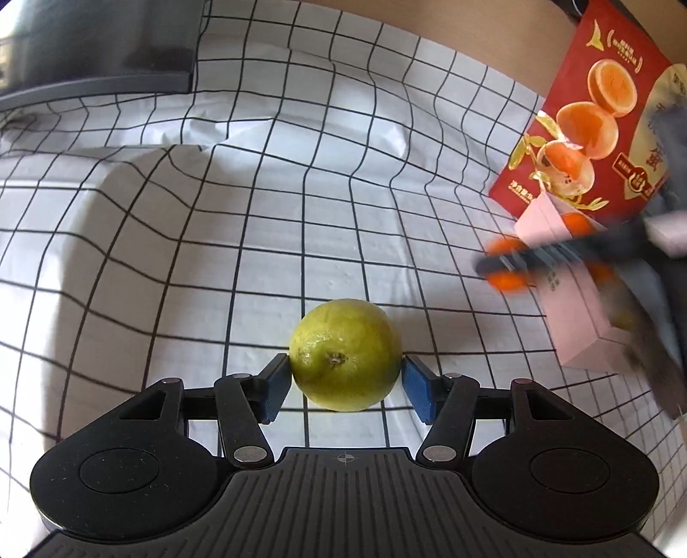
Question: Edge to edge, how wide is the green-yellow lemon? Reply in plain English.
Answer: Best guess: 0.049 m.

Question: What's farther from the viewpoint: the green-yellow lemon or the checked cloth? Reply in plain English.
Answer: That would be the checked cloth.

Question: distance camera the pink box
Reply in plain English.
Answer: Maybe 0.242 m.

